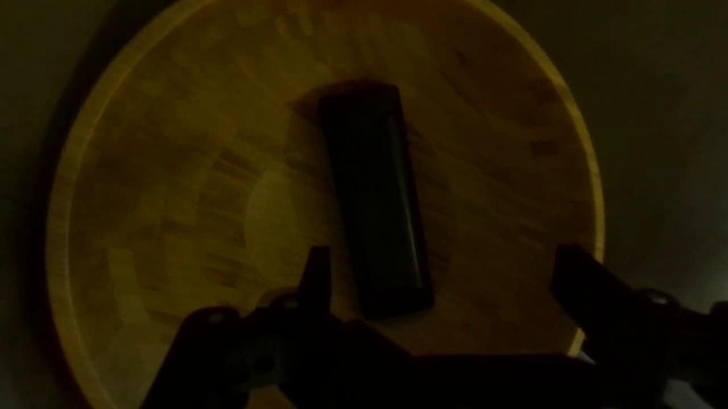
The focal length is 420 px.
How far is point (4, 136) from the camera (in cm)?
15.8
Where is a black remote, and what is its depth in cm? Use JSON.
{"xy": [378, 205], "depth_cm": 28.8}
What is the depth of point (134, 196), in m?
0.217
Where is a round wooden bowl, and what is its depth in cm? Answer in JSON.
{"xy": [60, 227], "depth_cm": 16.6}
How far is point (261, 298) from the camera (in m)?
0.299
